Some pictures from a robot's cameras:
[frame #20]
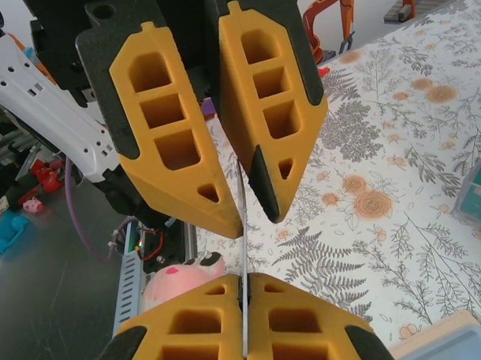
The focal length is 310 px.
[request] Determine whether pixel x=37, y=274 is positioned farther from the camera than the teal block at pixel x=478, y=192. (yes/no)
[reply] Yes
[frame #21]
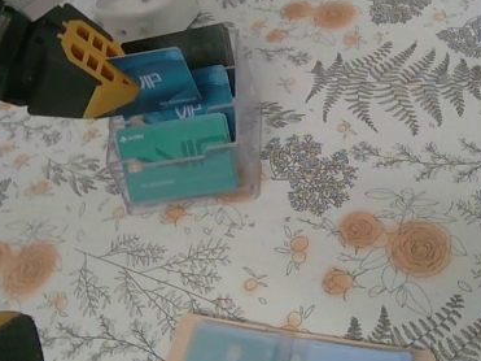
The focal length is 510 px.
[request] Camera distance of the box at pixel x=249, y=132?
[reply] Estimated at 15.9 in.
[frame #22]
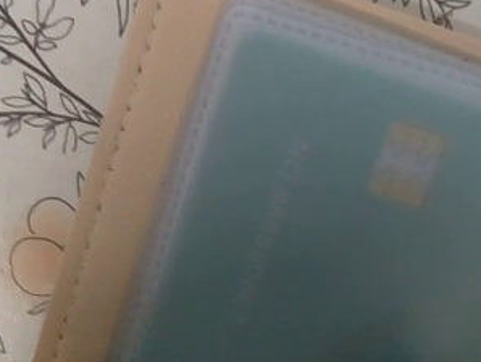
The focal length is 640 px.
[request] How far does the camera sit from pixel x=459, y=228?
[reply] 3.6 in from the camera.
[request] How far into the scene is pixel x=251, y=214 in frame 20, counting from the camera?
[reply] That's 18.6 in.
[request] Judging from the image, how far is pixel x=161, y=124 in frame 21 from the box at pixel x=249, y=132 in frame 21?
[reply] Close to 2.7 in.
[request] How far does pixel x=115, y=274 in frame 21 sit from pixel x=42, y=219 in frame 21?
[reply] I'd say 3.8 in.
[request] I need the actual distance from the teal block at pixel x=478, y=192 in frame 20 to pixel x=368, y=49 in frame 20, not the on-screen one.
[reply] About 16.1 in.
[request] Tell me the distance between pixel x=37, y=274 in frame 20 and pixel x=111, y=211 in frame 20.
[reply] Approximately 7.0 in.
